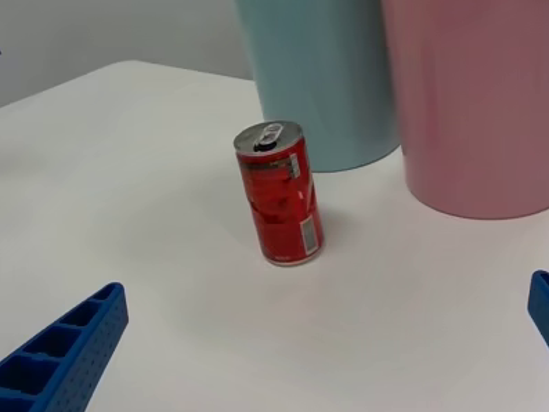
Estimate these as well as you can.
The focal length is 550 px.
(1) If someone blew on the pink bin at pixel (487, 55) from the side facing the middle of the photo, which way would it drift in the image, left or right?
[A] right [B] left
Solution: [A] right
(2) For someone standing behind the camera and looking the same way, is the pink bin at pixel (487, 55) to their right or left?
[A] right [B] left
Solution: [A] right
